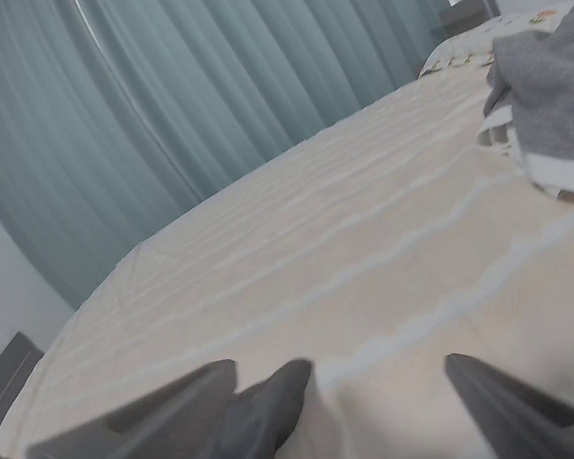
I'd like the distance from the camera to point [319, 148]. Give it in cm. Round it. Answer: around 72 cm
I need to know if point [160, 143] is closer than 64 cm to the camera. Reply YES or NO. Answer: NO
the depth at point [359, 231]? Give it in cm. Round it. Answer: around 25 cm
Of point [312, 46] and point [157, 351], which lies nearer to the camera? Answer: point [157, 351]
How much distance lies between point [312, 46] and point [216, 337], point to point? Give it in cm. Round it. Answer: around 134 cm
